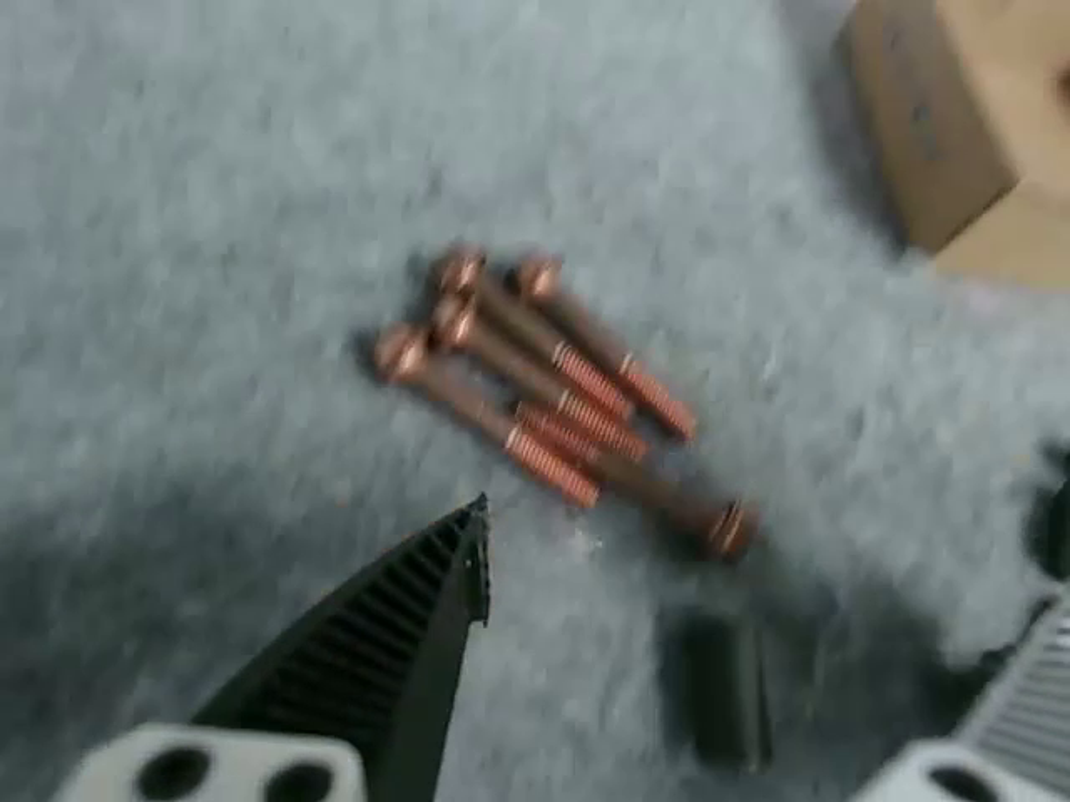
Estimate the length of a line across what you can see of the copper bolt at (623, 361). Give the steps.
True size ≈ 7.5 cm
Opposite edges: (523, 261), (693, 432)
Apparent size = sqrt((693 - 523)^2 + (432 - 261)^2) = 241 px
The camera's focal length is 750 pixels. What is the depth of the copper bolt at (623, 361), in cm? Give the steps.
Depth = focal length * true size / apparent size = 750 * 7.5 / 241 = 23.3 cm
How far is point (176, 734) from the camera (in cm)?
7.5
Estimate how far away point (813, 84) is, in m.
0.342
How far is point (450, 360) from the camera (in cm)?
22.7
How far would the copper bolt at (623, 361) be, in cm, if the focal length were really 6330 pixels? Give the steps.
Depth = focal length * true size / apparent size = 6330 * 7.5 / 241 = 197.0 cm
